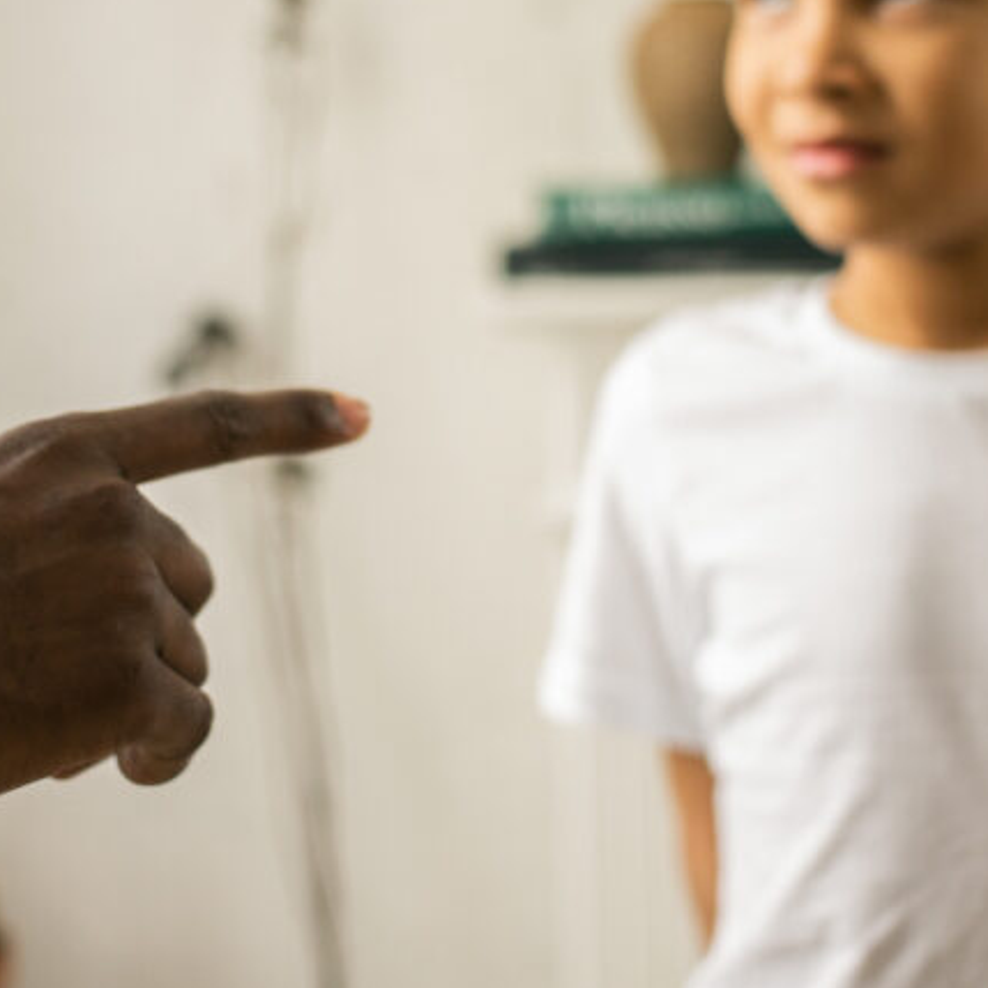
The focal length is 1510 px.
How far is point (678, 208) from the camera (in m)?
1.240
